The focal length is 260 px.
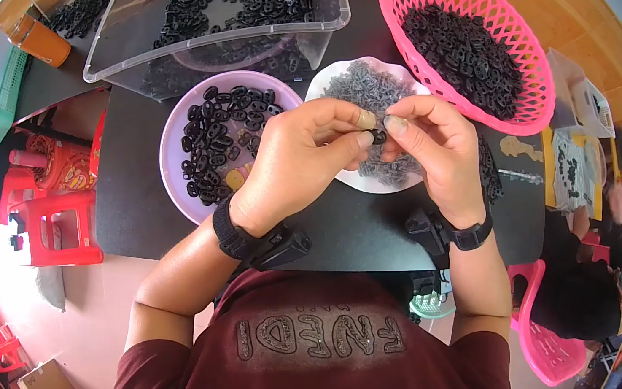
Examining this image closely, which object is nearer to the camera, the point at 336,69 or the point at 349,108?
the point at 349,108

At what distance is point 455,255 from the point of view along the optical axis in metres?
0.276

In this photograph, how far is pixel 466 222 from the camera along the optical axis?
0.216 meters

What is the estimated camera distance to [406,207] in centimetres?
31.2

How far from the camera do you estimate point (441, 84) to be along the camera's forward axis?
0.231m

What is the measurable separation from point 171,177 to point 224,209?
11.9 centimetres

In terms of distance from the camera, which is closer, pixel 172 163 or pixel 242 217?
pixel 242 217

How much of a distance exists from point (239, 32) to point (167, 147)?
0.168m

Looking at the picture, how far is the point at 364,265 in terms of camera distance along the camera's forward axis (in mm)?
336

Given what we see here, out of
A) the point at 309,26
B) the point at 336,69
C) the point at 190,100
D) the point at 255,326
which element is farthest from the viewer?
the point at 336,69

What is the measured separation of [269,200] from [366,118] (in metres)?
0.107

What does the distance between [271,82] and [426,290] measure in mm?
659

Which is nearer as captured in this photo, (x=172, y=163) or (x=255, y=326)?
(x=255, y=326)

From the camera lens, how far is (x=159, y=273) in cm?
24.5

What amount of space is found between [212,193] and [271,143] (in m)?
0.144

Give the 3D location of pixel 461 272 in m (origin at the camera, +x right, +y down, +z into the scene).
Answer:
(0.189, 0.092, 0.272)

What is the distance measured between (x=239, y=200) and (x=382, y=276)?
11.89 inches

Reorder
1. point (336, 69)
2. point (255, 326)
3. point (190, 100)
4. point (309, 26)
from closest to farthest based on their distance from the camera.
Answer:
point (309, 26)
point (255, 326)
point (190, 100)
point (336, 69)

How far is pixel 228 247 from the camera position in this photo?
218mm

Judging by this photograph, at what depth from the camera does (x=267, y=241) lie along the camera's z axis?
242mm

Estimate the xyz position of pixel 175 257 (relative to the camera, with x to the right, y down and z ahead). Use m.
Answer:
(-0.143, 0.064, 0.242)

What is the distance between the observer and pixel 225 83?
275 millimetres

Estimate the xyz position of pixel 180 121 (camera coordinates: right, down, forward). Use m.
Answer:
(-0.158, -0.092, 0.280)
